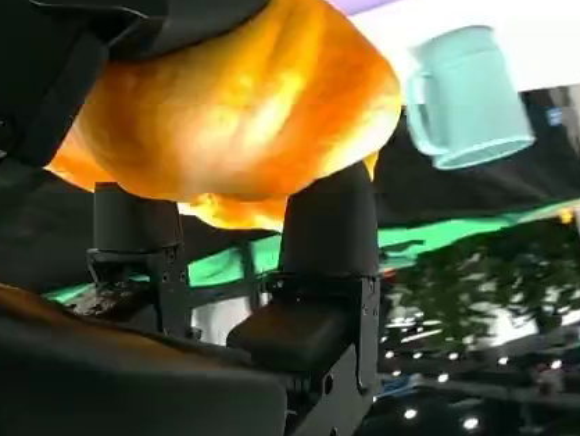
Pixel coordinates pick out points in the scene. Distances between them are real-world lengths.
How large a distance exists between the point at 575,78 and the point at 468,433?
14.035 feet

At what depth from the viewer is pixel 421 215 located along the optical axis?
3.062ft

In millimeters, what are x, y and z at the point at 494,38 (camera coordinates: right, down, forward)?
(158, -139, 422)

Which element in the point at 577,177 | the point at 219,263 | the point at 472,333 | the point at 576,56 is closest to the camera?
the point at 576,56

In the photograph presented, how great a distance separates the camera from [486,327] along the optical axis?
3.81 meters

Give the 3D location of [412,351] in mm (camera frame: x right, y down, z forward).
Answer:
(1010, 1106, 4416)

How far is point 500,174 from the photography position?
3.248ft

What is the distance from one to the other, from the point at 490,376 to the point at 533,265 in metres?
1.22

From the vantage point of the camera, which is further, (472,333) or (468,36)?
(472,333)

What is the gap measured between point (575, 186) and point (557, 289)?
8.852 ft

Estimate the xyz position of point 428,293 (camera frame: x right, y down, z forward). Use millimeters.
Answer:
(1039, 572, 4062)

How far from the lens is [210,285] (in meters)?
0.97

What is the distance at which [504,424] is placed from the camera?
13.775 ft

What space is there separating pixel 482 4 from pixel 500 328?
3731 millimetres

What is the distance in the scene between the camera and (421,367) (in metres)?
4.47

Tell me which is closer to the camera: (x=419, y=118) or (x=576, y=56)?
(x=419, y=118)

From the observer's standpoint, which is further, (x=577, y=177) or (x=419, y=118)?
(x=577, y=177)

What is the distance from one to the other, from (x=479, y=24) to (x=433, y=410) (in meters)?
4.47

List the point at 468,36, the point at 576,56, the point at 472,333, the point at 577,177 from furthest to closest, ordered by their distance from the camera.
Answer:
the point at 472,333
the point at 577,177
the point at 576,56
the point at 468,36

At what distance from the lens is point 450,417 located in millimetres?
4340

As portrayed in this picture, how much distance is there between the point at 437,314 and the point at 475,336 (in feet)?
1.02

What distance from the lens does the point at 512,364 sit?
4.23 metres

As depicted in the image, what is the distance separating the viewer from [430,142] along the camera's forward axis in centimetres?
42.6
